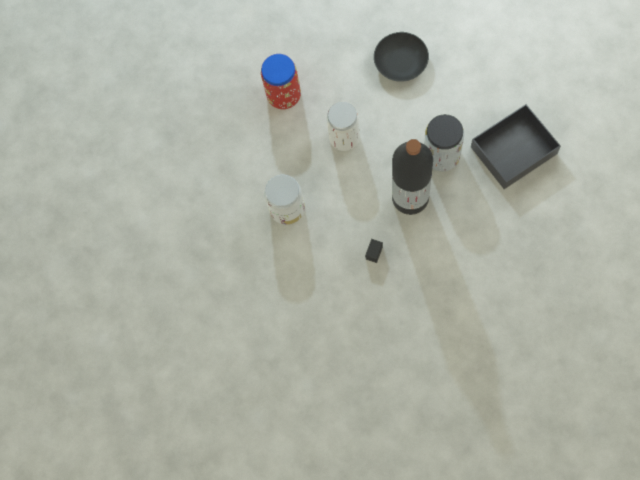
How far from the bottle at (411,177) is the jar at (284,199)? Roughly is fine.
Around 0.3 m.
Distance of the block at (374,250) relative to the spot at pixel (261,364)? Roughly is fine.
Roughly 0.4 m.
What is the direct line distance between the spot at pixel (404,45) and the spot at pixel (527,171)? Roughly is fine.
approx 0.4 m
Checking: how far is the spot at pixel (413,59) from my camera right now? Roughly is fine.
Depth: 2.4 m.
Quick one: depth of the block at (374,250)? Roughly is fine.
Around 2.3 m.
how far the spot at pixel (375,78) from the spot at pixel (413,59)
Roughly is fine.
Straight line: 0.1 m.
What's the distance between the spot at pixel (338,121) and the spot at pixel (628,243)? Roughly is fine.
Estimated: 0.7 m.
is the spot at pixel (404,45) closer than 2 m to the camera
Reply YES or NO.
NO
